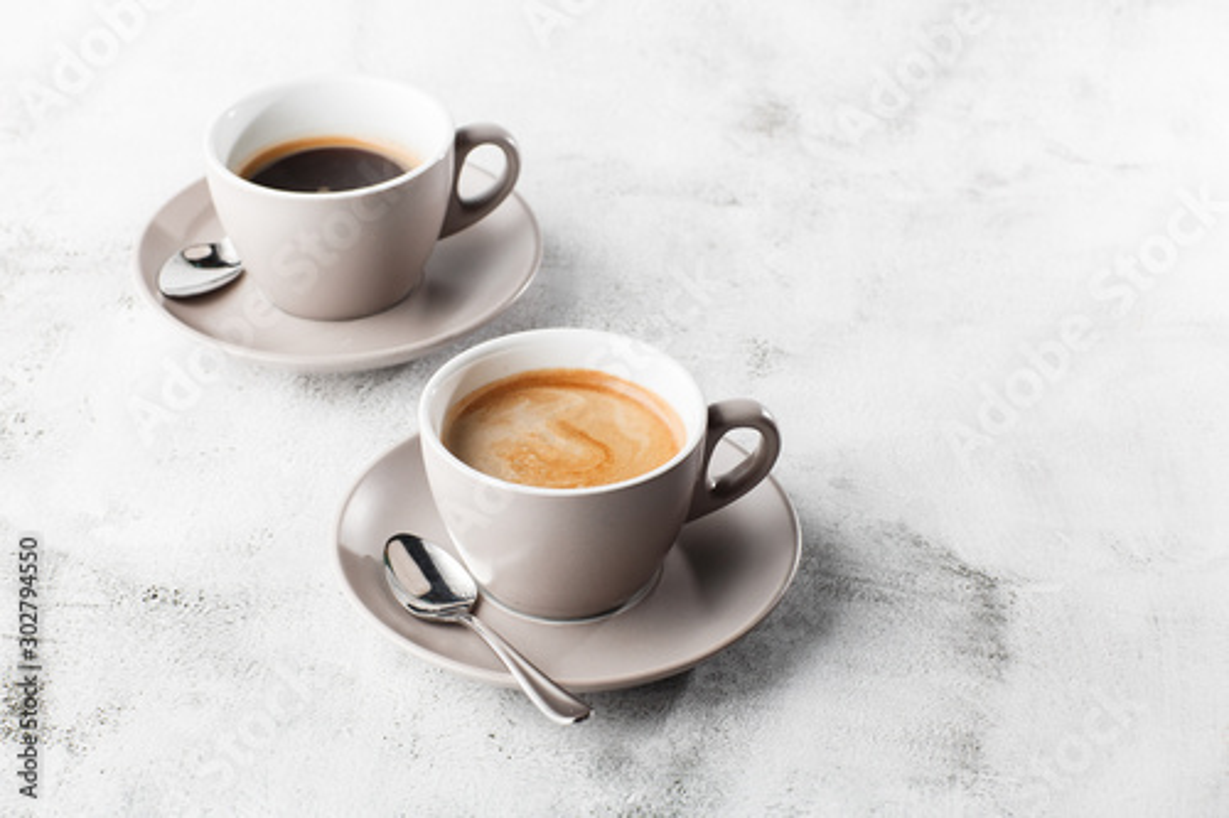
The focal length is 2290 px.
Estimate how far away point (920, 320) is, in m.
0.878
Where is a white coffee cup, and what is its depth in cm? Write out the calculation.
Pixel: (591, 519)
Edges: (441, 514), (777, 433)
Span in pixels = √((777 − 441)² + (514 − 433)²) = 346 px
Actual span ≈ 10.4 cm
Distance = focal length × actual span / span in pixels = 2290 × 10.4 / 346 = 68.8 cm
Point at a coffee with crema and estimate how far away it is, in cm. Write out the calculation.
Pixel: (564, 428)
Edges: (443, 428), (682, 431)
Span in pixels = √((682 − 443)² + (431 − 428)²) = 239 px
Actual span ≈ 7.6 cm
Distance = focal length × actual span / span in pixels = 2290 × 7.6 / 239 = 72.8 cm
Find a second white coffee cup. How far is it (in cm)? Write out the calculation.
Pixel: (347, 222)
Edges: (219, 214), (519, 163)
Span in pixels = √((519 − 219)² + (214 − 163)²) = 304 px
Actual span ≈ 11.1 cm
Distance = focal length × actual span / span in pixels = 2290 × 11.1 / 304 = 83.6 cm
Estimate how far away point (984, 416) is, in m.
0.823
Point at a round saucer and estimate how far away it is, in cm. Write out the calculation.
Pixel: (583, 652)
Edges: (342, 573), (780, 598)
Span in pixels = √((780 − 342)² + (598 − 573)²) = 439 px
Actual span ≈ 13.6 cm
Distance = focal length × actual span / span in pixels = 2290 × 13.6 / 439 = 70.9 cm
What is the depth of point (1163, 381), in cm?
84.9
